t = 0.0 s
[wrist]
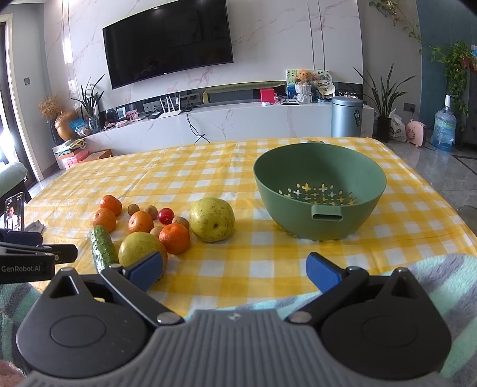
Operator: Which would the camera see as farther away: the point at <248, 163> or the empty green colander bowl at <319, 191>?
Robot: The point at <248, 163> is more distant.
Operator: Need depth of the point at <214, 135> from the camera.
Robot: 1.848 m.
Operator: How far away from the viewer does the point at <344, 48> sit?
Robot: Roughly 1.497 m.
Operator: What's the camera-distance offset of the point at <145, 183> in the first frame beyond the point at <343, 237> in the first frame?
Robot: It's 0.236 m deeper.
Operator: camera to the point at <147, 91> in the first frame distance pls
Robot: The camera is 1.892 m from the point at <147, 91> in the first frame.
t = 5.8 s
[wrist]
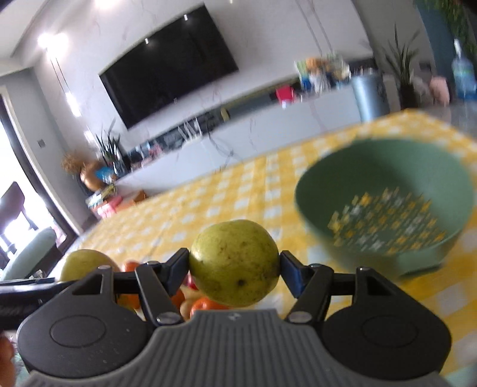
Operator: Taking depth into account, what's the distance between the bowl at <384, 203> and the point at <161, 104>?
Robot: approx 1.976 m
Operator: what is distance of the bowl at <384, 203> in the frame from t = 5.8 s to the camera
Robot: It's roughly 0.258 m from the lens.
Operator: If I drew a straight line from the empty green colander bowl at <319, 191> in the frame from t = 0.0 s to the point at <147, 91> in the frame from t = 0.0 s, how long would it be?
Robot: Estimated: 2.096 m.
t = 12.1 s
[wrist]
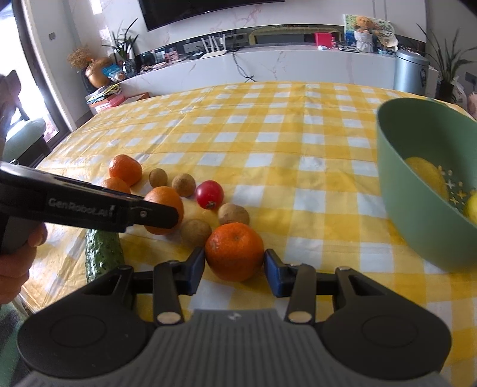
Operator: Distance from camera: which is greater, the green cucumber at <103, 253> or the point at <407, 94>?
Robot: the point at <407, 94>
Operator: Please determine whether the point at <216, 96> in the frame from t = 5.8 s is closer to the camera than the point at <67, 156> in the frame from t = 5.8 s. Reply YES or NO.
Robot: YES.
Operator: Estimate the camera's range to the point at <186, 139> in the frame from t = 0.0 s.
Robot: About 1.888 m.
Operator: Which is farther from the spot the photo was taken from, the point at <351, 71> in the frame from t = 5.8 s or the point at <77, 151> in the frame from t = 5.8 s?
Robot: It would be the point at <77, 151> in the frame from t = 5.8 s.
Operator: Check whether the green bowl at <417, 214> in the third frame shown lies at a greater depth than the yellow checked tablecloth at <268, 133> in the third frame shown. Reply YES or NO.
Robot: NO.
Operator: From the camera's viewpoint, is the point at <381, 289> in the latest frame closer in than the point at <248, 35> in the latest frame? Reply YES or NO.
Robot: YES.
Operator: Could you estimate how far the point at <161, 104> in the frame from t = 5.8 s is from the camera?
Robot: Roughly 1.807 m.
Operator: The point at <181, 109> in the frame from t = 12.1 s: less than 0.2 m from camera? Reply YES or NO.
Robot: NO.
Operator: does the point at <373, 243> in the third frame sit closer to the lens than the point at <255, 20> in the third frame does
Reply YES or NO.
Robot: YES.
